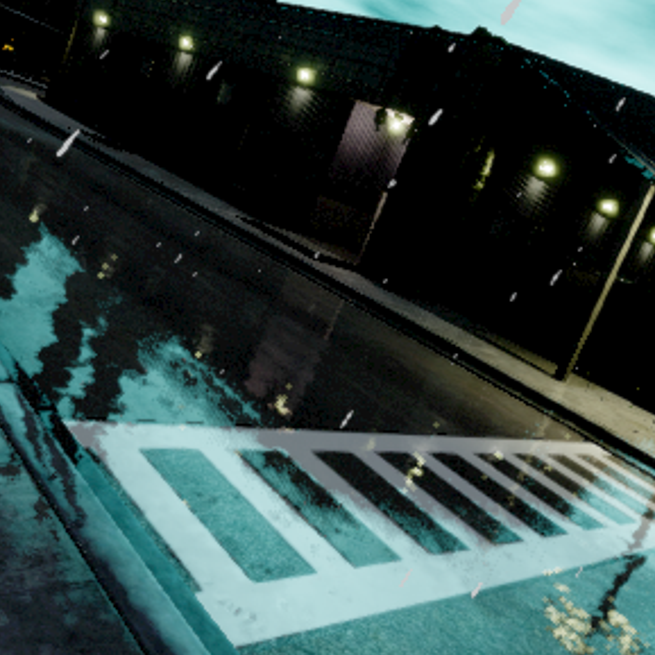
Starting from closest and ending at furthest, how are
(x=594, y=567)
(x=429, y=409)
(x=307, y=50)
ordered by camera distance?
(x=594, y=567), (x=429, y=409), (x=307, y=50)

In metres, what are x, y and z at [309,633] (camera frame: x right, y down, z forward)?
(-0.11, 2.02, 4.93)

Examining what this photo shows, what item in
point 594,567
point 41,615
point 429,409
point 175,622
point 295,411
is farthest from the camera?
point 429,409

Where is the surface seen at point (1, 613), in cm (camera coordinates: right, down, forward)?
(-158, 139, 373)

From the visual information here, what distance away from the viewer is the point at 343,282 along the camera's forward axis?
63.8 feet

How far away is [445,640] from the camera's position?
17.9ft

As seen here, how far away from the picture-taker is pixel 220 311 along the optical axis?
40.6ft

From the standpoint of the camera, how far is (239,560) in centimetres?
544

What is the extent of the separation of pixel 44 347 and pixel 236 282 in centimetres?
762

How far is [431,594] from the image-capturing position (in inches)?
237

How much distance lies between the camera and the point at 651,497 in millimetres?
11645

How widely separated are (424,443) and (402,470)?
138cm

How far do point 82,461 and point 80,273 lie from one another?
6057 millimetres

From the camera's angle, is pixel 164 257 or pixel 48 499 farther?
pixel 164 257

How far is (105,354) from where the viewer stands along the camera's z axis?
837 cm

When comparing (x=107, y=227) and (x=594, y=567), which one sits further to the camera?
(x=107, y=227)

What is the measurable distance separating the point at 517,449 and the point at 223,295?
5.97 metres

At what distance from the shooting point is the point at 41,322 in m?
8.57

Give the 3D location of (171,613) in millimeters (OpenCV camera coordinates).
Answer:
(-849, 1566, 4145)

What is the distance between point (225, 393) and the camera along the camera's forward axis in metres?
8.66

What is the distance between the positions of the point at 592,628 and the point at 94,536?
4.50 metres

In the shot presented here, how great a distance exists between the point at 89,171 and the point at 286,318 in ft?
41.3

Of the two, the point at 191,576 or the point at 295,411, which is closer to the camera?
the point at 191,576
